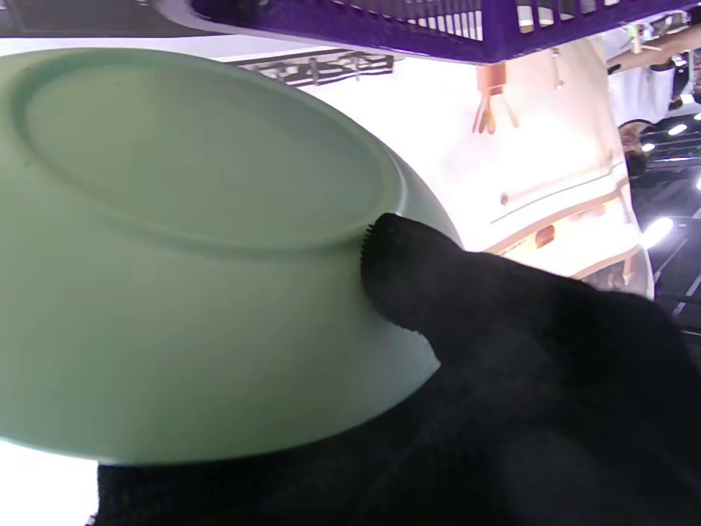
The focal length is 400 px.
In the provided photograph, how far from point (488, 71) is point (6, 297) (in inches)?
32.13

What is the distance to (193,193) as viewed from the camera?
0.315 feet

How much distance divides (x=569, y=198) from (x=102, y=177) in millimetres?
979

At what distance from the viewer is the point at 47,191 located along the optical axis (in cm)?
8.0

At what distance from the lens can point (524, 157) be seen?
83.3cm

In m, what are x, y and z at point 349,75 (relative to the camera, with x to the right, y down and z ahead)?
(-0.002, -0.291, 0.617)

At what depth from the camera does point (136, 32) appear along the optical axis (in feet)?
1.327

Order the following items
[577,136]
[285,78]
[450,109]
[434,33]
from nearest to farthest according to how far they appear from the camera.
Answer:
[434,33]
[285,78]
[450,109]
[577,136]

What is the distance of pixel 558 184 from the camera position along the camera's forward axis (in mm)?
883

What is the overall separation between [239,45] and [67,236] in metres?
0.488

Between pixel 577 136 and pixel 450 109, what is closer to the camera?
pixel 450 109

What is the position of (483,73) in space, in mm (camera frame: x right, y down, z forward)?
(245, -349, 734)

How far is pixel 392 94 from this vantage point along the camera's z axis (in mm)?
672

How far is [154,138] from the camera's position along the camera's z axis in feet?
0.346

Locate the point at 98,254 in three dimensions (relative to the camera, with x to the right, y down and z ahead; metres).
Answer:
(-0.049, -0.002, 0.077)

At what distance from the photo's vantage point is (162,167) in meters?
0.099

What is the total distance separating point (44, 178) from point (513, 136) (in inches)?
34.01

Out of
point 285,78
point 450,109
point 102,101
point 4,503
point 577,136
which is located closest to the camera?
point 102,101

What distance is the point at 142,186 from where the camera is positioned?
0.091 m

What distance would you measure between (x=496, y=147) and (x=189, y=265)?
83.0 cm

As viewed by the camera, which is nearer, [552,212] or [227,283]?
[227,283]

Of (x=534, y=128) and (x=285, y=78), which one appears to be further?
(x=534, y=128)

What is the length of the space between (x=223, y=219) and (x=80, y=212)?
1.11 inches
